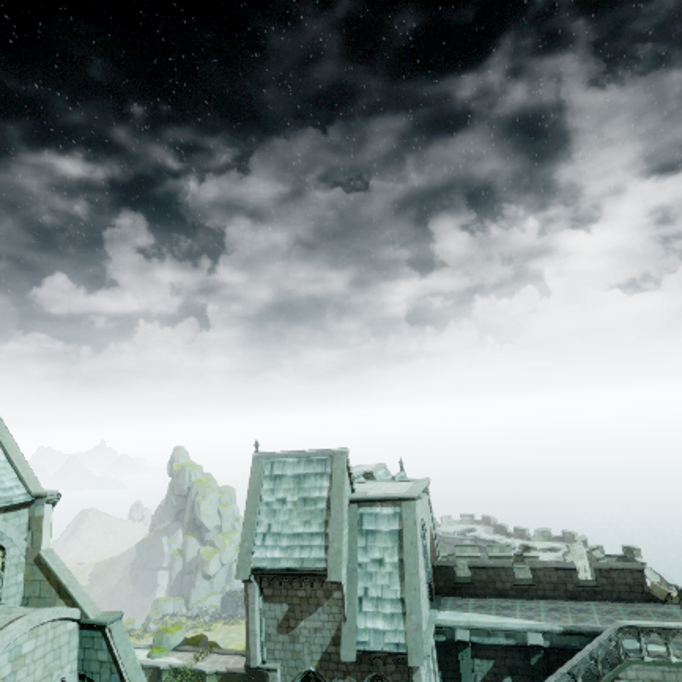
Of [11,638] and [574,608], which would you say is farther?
[574,608]

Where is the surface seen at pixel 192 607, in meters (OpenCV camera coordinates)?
(-23.58, 40.90, 83.62)

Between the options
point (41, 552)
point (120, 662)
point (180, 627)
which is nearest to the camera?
point (120, 662)

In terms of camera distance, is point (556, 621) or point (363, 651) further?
point (556, 621)

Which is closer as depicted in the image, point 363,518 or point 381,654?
point 381,654

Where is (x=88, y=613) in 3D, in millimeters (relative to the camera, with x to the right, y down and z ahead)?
(-11140, 11728, 23203)

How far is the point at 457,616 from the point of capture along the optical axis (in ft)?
92.2

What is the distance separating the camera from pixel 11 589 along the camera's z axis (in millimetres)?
23833

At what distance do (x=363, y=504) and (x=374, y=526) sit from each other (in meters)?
1.21

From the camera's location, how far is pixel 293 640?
1032 inches

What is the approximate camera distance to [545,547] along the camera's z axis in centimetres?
7293

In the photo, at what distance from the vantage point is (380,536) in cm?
2723

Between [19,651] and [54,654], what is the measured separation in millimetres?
1904

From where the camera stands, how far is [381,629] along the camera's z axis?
25117 millimetres

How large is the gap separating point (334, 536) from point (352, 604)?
306 centimetres

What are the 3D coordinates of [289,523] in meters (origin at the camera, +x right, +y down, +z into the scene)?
(-2.82, 9.23, 27.36)

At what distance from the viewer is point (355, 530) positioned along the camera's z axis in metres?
27.5

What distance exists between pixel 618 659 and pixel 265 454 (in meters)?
18.2

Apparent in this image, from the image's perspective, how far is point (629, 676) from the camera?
2281 cm

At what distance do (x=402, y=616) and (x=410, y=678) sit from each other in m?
2.29

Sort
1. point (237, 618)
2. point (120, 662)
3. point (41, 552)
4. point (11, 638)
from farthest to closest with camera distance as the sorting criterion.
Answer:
1. point (237, 618)
2. point (41, 552)
3. point (120, 662)
4. point (11, 638)

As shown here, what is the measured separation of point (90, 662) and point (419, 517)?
16.8 m

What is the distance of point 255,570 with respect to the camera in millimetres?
26580
